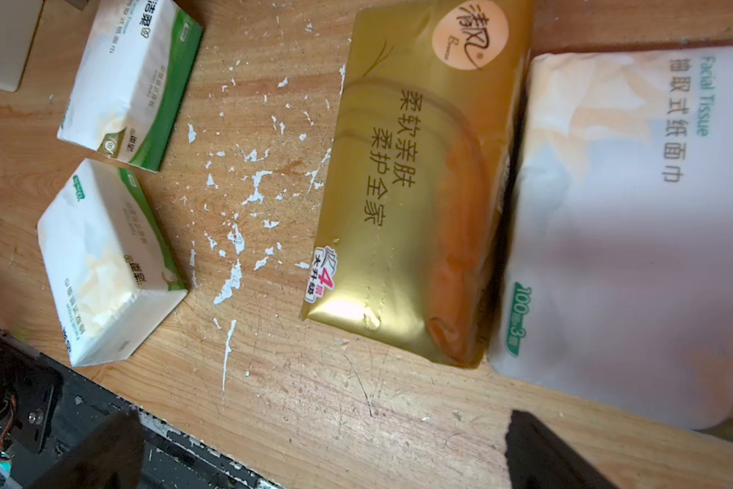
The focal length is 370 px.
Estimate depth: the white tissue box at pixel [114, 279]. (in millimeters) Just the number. 273
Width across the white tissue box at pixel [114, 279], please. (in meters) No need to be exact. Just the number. 0.10
